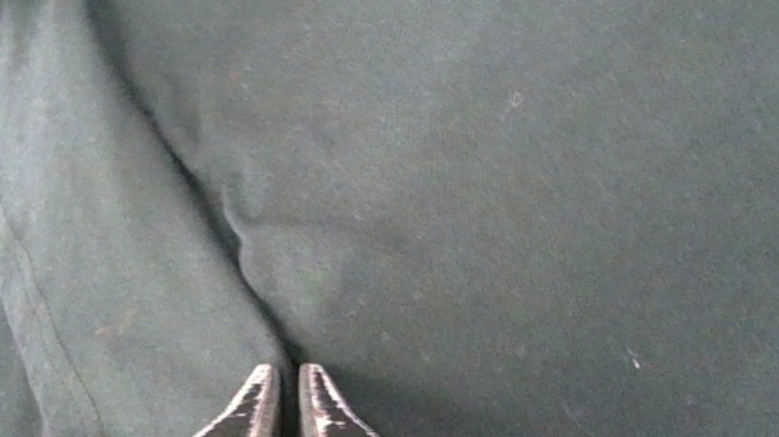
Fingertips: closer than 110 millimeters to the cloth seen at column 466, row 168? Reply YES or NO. YES
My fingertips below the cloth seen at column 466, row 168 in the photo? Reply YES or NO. YES
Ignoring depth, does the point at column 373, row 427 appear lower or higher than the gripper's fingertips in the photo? lower
